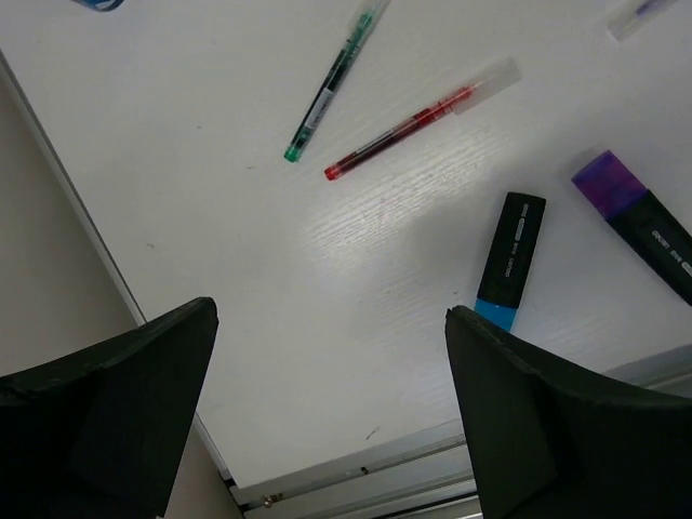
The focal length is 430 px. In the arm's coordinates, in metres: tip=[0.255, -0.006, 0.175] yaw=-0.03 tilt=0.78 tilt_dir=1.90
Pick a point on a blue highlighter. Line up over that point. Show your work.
Blue highlighter: pixel (513, 248)
Going straight down, the gripper lands at: (414, 251)
Offset right in the image ≈ 0.065 m
Offset up in the image ≈ 0.008 m
Image right, in the arm's axes = (cos(yaw), sin(yaw)) = (cos(-0.03), sin(-0.03)) = (1.000, -0.030)
Image up, in the arm's axes = (-sin(yaw), cos(yaw)) = (0.030, 1.000)
Move = offset right · image right + offset up · image up = 0.065 · (1.000, -0.030) + 0.008 · (0.030, 1.000) = (0.065, 0.006) m
New position = tip + move = (0.255, -0.006) + (0.065, 0.006) = (0.320, 0.000) m
Length of the move = √(0.065² + 0.006²) = 0.065 m
Lined up already (within 0.02 m)? 0.065 ≥ 0.02, so no
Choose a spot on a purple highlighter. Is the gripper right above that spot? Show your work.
Purple highlighter: pixel (623, 200)
Going straight down, the gripper lands at: (414, 251)
Offset right in the image ≈ 0.123 m
Offset up in the image ≈ 0.039 m
Image right, in the arm's axes = (cos(yaw), sin(yaw)) = (cos(-0.03), sin(-0.03)) = (1.000, -0.030)
Image up, in the arm's axes = (-sin(yaw), cos(yaw)) = (0.030, 1.000)
Move = offset right · image right + offset up · image up = 0.123 · (1.000, -0.030) + 0.039 · (0.030, 1.000) = (0.124, 0.035) m
New position = tip + move = (0.255, -0.006) + (0.124, 0.035) = (0.379, 0.029) m
Length of the move = √(0.124² + 0.035²) = 0.129 m
Lined up (within 0.02 m)? 0.129 ≥ 0.02, so no
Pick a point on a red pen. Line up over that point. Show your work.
Red pen: pixel (503, 75)
Going straight down, the gripper lands at: (414, 251)
Offset right in the image ≈ 0.053 m
Offset up in the image ≈ 0.116 m
Image right, in the arm's axes = (cos(yaw), sin(yaw)) = (cos(-0.03), sin(-0.03)) = (1.000, -0.030)
Image up, in the arm's axes = (-sin(yaw), cos(yaw)) = (0.030, 1.000)
Move = offset right · image right + offset up · image up = 0.053 · (1.000, -0.030) + 0.116 · (0.030, 1.000) = (0.056, 0.114) m
New position = tip + move = (0.255, -0.006) + (0.056, 0.114) = (0.311, 0.108) m
Length of the move = √(0.056² + 0.114²) = 0.127 m
Lined up already (within 0.02 m)? 0.127 ≥ 0.02, so no
